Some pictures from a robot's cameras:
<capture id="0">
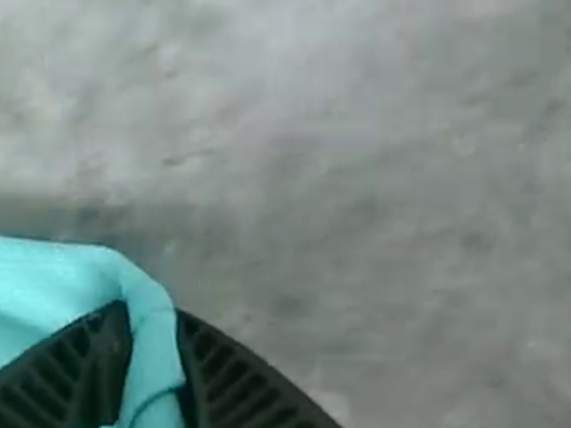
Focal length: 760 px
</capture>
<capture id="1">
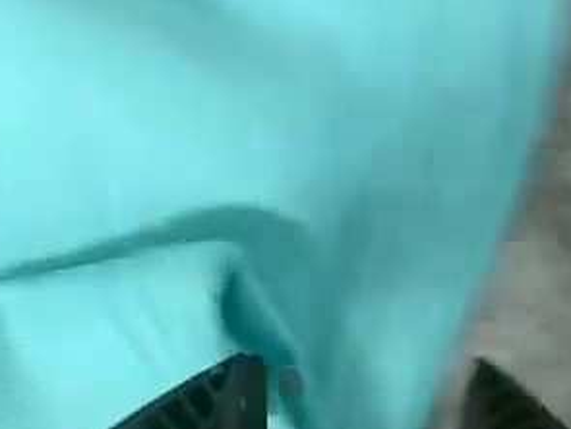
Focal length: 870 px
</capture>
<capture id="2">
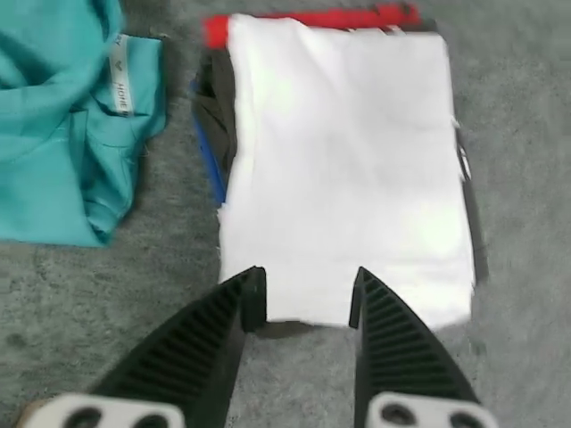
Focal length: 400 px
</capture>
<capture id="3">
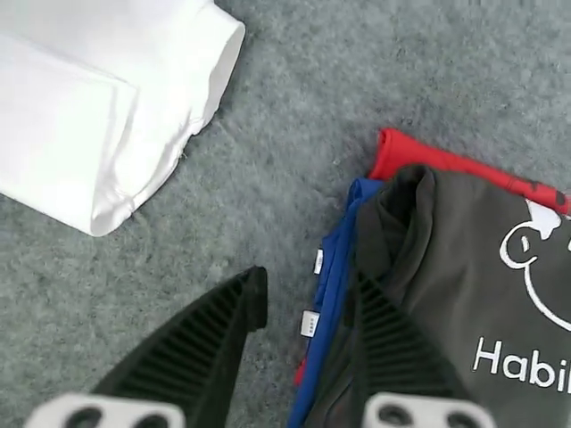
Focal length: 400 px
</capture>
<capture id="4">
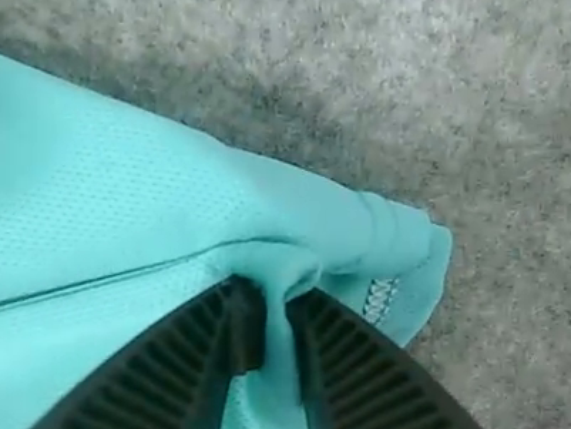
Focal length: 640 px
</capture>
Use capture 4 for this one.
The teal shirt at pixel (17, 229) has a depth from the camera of 13.6 centimeters.
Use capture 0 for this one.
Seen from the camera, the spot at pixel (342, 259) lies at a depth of 14.4 centimeters.
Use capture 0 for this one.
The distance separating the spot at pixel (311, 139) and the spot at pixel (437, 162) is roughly 2.4 centimeters.
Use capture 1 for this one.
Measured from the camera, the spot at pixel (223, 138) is 13.3 centimeters away.
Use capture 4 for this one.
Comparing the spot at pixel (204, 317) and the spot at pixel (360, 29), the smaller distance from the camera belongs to the spot at pixel (204, 317).
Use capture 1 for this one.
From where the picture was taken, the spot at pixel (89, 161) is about 13.4 centimeters away.
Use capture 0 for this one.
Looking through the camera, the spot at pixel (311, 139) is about 13.8 centimeters away.
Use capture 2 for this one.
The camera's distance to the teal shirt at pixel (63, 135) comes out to 22.2 centimeters.
